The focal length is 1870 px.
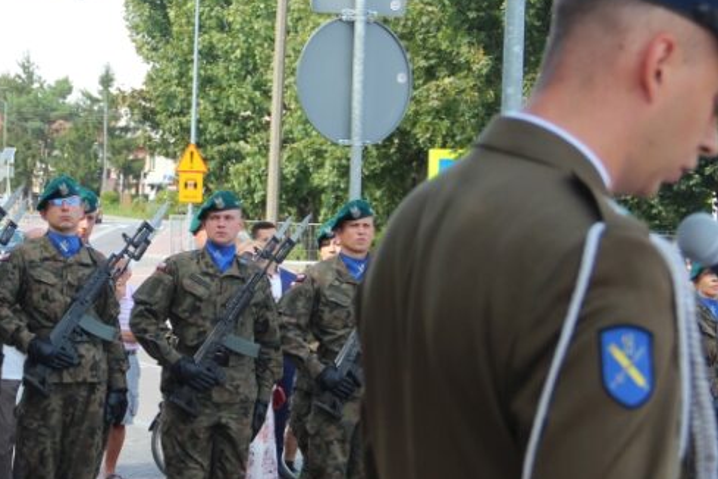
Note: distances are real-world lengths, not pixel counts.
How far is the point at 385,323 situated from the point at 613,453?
46cm

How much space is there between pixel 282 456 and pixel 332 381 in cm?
470

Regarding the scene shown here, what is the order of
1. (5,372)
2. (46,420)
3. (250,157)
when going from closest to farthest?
(46,420) → (5,372) → (250,157)

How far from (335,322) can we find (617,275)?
346 inches

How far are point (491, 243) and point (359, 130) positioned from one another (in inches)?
327

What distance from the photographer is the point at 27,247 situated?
10.2m

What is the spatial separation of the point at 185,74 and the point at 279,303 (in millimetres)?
56363

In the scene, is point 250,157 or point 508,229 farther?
point 250,157

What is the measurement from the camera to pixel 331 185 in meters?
50.8

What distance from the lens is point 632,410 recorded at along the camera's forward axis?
2164 mm

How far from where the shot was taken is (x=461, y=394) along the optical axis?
2315 millimetres

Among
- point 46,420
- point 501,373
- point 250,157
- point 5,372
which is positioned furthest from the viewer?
point 250,157

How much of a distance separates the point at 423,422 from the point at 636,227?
1.22 feet

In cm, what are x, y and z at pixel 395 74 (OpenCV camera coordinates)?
(21, -94, 1071)

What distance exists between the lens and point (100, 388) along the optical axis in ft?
33.1

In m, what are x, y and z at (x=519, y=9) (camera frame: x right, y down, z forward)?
(0.99, -1.43, 11.83)

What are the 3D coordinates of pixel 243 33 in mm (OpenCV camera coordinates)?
(-3829, -6811, 61710)

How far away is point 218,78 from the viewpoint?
63848 mm

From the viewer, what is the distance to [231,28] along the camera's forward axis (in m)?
65.0

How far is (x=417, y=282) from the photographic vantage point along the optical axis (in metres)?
2.41

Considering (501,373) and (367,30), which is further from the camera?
(367,30)

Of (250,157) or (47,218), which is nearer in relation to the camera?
(47,218)

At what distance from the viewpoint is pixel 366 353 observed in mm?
2632
